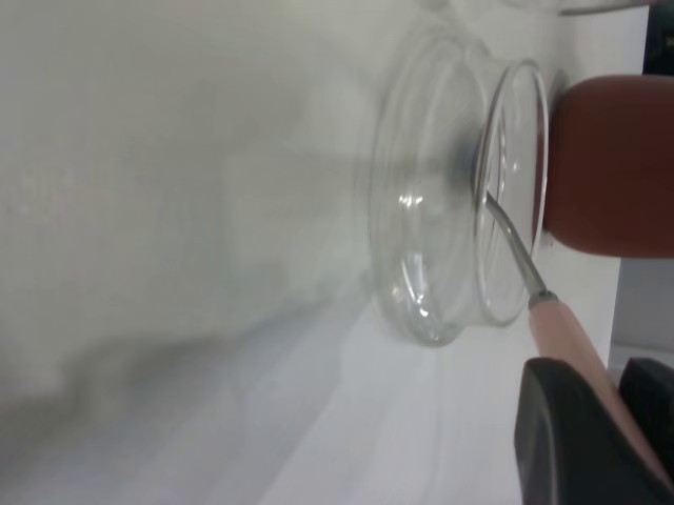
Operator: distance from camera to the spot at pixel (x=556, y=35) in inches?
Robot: 12 in.
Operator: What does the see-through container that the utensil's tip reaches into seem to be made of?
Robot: It seems to be made of clear glass or clear plastic.
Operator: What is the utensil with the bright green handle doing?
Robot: The handle is pink, not green; its tip is in the container.
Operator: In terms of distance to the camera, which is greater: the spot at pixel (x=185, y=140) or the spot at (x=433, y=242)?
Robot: The spot at (x=433, y=242).
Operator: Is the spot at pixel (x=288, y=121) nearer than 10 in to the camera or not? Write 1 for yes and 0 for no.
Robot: 1
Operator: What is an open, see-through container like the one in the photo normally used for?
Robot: Holding food, liquid or small items
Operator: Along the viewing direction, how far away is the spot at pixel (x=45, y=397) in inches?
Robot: 3 in.
